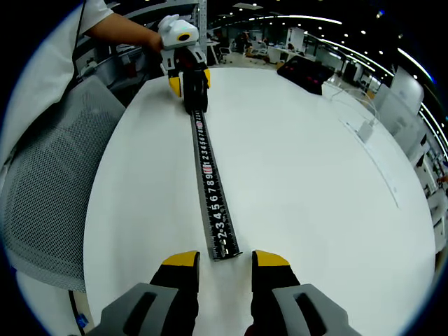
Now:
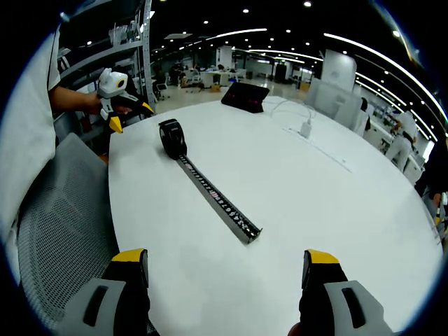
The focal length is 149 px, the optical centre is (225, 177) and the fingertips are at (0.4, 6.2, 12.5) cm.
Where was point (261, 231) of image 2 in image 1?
[241, 253]
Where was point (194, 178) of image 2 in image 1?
[196, 140]
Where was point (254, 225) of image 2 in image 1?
[235, 239]
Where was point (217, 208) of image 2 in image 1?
[202, 190]
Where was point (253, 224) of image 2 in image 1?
[234, 237]
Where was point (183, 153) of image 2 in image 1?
[201, 109]
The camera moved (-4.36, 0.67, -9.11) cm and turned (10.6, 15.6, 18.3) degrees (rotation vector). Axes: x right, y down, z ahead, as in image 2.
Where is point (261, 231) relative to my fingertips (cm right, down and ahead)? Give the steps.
In image 1: (241, 253)
Lens distortion: small
With the camera's turn undone = (241, 253) rotated by (-10.6, -15.6, -18.3) degrees = (231, 286)
Parallax in y = 286 − 231 = 55 px
Pixels from centre = 286 − 177 = 109 px
Depth = (focal length × move down − pixels from centre × move ahead) / parallax = (149 × 0.67 − 109 × (-9.11)) / 55 = (99.83 − (-992.99)) / 55 = 1092.82 / 55 = 19.9 cm
Right of the camera ≈ 5.1 cm
Down from the camera ≈ 7.7 cm
From the fingertips = (right, down, depth) − fingertips = (5.1, 7.7, 19.9) − (0.4, 6.2, 12.5) = (4.7, 1.5, 7.4) cm
Is that point where the fingertips would close? no
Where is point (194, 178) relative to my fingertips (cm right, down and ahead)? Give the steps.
In image 1: (196, 140)
Lens distortion: small
With the camera's turn undone = (196, 140) rotated by (-10.6, -15.6, -18.3) degrees = (145, 184)
Parallax in x = 145 − 194 = -49 px
Pixels from centre = 145 − 225 = -80 px
Depth = (focal length × move right − pixels from centre × move ahead) / parallax = (149 × (-4.36) − (-80) × (-9.11)) / (-49) = (-649.64 − 728.8) / (-49) = -1378.44 / (-49) = 28.1 cm
Right of the camera ≈ -6.0 cm
Down from the camera ≈ 0.1 cm
From the fingertips = (right, down, depth) − fingertips = (-6.0, 0.1, 28.1) − (0.4, 6.2, 12.5) = (-6.4, -6.1, 15.6) cm
Is that point where the fingertips would close? no
